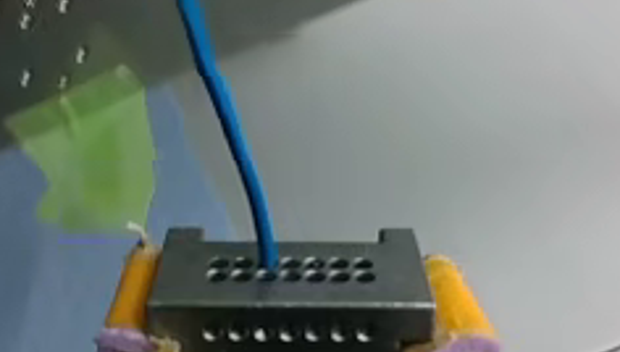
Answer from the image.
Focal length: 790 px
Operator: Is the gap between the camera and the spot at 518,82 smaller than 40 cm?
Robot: nope
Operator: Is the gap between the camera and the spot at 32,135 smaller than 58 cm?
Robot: yep
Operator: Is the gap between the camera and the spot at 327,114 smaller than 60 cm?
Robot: nope
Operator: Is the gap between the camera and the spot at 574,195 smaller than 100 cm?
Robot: yep
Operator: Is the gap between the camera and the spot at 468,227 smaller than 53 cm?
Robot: nope
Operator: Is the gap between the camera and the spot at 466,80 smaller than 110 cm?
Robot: yep
